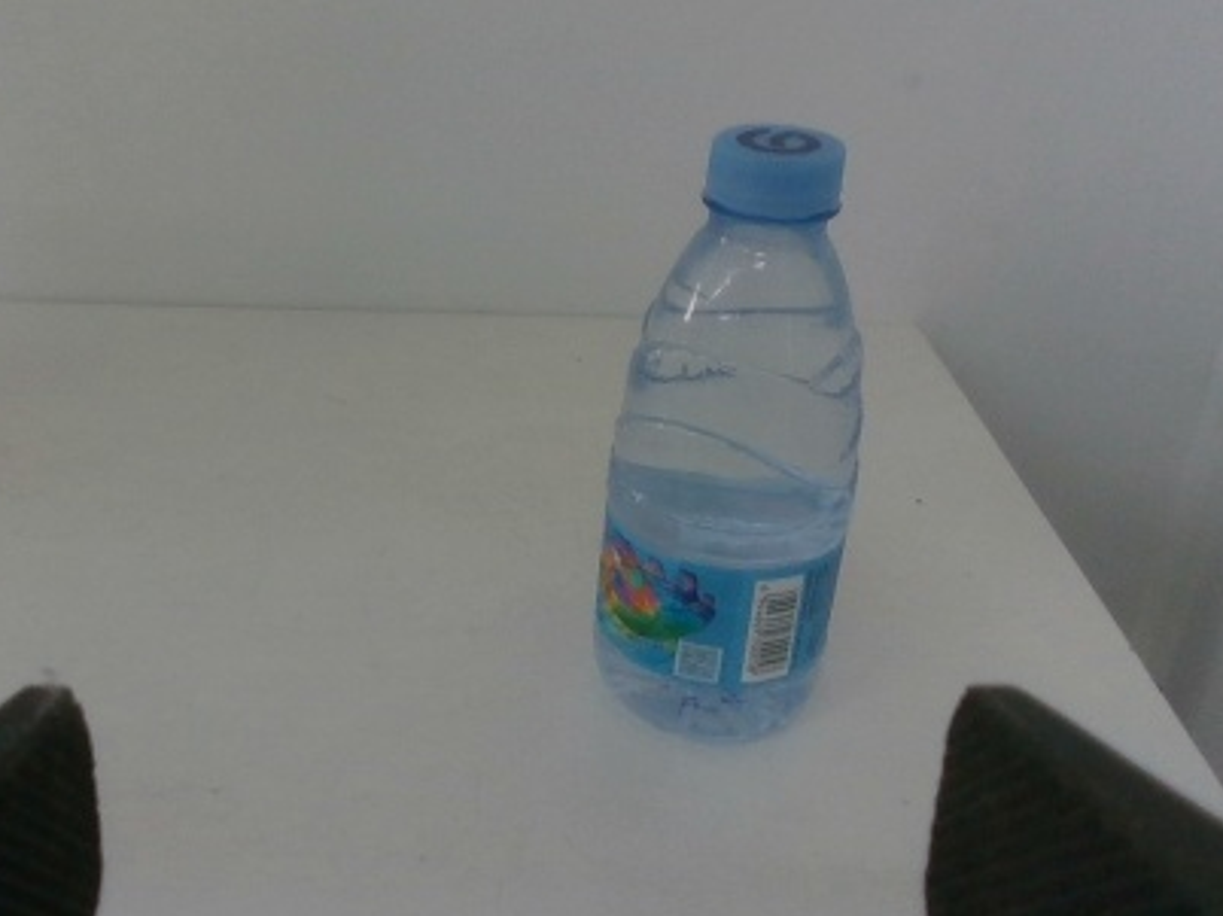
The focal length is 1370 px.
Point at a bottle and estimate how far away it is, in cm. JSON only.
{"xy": [731, 479], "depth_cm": 34.1}
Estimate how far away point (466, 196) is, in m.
0.621
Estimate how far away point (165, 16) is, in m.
0.583
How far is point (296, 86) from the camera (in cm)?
59.8
